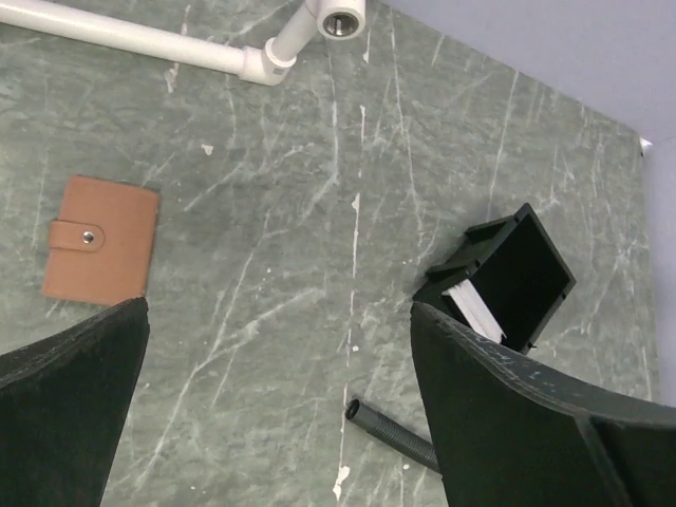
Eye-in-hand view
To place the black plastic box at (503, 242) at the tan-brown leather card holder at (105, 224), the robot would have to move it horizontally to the left in the image.
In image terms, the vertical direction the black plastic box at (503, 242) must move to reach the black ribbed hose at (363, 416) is down.
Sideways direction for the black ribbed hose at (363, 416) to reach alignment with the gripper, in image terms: left.
